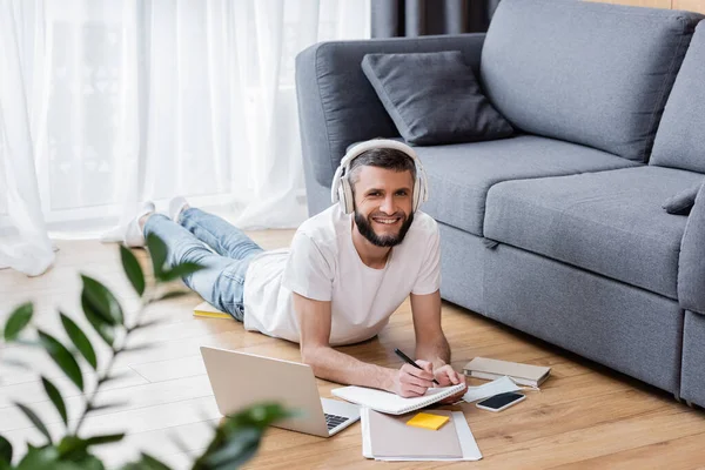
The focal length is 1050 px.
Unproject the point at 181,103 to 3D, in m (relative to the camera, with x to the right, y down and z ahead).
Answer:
(-0.72, -0.55, 4.43)

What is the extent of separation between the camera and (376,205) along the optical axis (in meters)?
2.65

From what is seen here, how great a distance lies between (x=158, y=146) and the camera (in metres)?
4.43

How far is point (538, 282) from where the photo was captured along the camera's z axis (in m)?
2.97

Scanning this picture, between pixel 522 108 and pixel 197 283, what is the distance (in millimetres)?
1346

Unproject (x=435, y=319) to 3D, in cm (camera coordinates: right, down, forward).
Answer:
(22, 23, 283)

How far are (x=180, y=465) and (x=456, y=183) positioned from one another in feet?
4.48

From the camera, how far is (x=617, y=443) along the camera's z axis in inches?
95.3

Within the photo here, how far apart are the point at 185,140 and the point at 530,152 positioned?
1629 mm

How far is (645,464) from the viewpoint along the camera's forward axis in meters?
2.31

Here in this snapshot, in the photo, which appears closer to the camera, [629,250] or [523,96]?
[629,250]

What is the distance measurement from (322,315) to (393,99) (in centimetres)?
124

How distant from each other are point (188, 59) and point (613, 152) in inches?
73.5

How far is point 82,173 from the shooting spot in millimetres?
4305

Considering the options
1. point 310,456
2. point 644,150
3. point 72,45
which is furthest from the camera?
point 72,45

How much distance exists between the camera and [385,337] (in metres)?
3.18

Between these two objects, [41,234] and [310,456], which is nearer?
[310,456]

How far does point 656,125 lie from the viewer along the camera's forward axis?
340cm

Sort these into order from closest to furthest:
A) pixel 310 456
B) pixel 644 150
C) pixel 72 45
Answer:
pixel 310 456
pixel 644 150
pixel 72 45

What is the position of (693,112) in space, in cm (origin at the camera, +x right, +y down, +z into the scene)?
(104, -37, 318)

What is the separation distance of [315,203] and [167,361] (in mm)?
1174

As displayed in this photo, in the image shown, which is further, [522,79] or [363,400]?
[522,79]

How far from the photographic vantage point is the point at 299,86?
3938 mm
